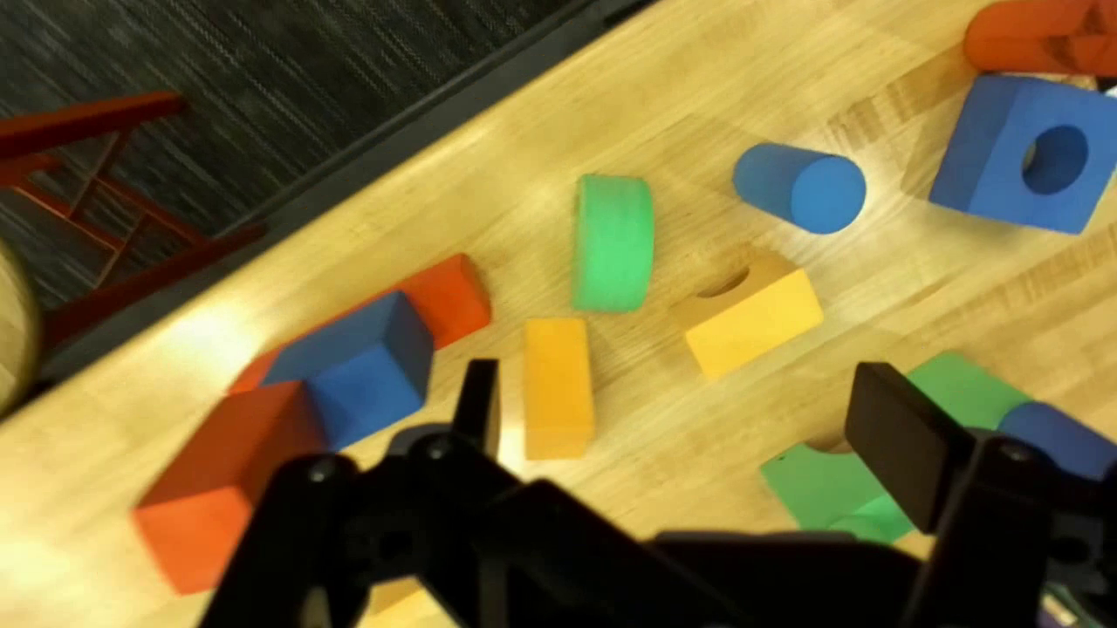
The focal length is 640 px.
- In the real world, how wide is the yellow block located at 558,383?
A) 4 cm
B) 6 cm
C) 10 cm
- A) 4 cm
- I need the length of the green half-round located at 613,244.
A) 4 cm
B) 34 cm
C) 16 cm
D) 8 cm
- D) 8 cm
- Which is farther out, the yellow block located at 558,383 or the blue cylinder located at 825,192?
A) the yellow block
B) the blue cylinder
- A) the yellow block
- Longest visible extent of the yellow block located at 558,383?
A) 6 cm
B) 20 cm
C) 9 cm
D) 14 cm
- C) 9 cm
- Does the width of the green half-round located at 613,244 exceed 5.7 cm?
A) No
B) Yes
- A) No
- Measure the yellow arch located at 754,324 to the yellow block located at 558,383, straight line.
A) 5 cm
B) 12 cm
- B) 12 cm
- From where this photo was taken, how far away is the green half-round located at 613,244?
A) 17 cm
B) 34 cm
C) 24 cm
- B) 34 cm
